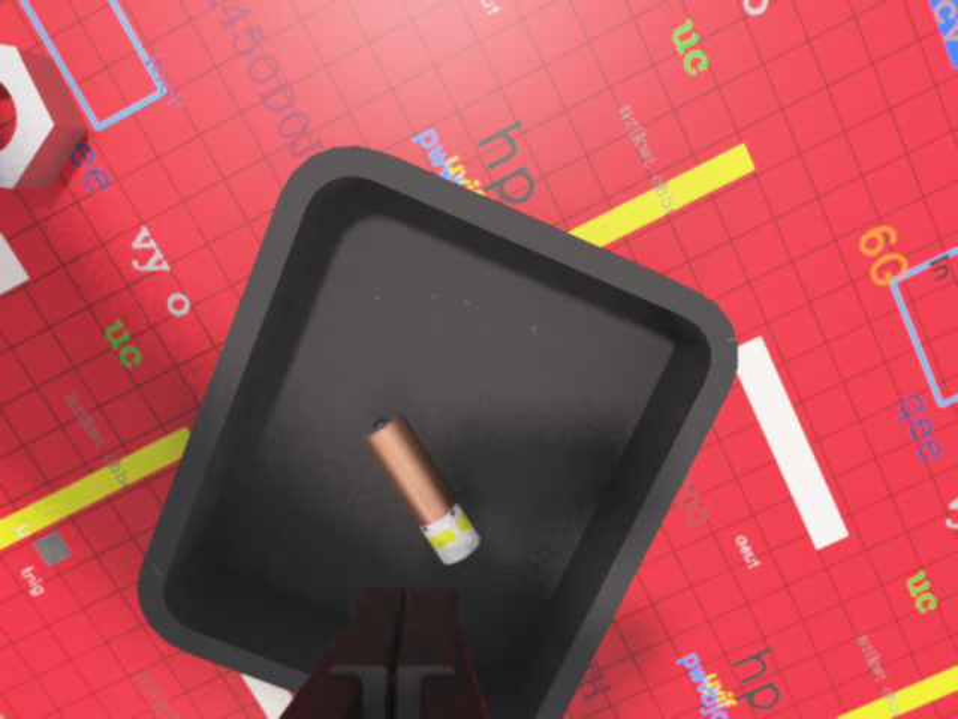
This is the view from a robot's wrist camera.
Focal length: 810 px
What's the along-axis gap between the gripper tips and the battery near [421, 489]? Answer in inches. 4.0
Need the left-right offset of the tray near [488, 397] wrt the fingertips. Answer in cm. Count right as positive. 1.9
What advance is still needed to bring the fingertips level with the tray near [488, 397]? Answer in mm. 111
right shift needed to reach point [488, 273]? yes
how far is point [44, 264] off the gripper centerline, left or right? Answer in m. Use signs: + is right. -0.122
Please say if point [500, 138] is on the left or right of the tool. right
